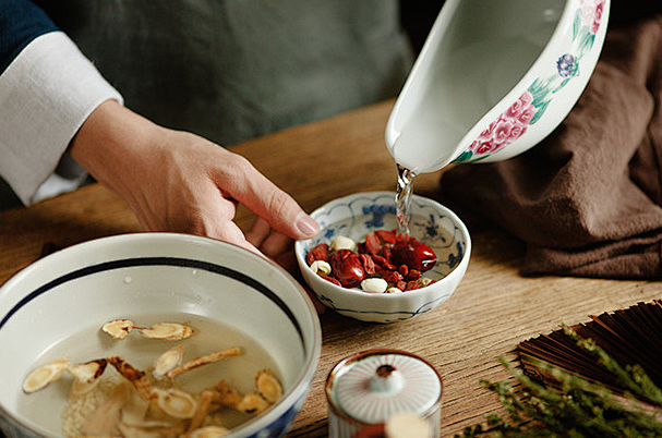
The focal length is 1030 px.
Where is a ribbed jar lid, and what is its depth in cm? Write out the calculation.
Location: (383, 386)
Edge pixels: (326, 388), (441, 384)
Apparent size = √((441 - 326)² + (388 - 384)²) = 115 px
Physical size ≈ 6.1 cm
Distance from the camera = focal length × physical size / apparent size = 1030 × 6.1 / 115 = 54.6 cm
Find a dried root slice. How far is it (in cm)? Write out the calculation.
Location: (203, 361)
Edge pixels: (166, 375), (240, 349)
Apparent size = √((240 - 166)² + (375 - 349)²) = 78 px
Physical size ≈ 4.6 cm
Distance from the camera = focal length × physical size / apparent size = 1030 × 4.6 / 78 = 60.7 cm
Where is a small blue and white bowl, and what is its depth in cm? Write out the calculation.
Location: (382, 218)
Edge pixels: (295, 251), (469, 253)
Apparent size = √((469 - 295)² + (253 - 251)²) = 174 px
Physical size ≈ 12.5 cm
Distance from the camera = focal length × physical size / apparent size = 1030 × 12.5 / 174 = 74.0 cm
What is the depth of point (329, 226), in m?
0.770
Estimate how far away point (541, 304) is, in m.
0.710
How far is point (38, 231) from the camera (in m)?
0.805
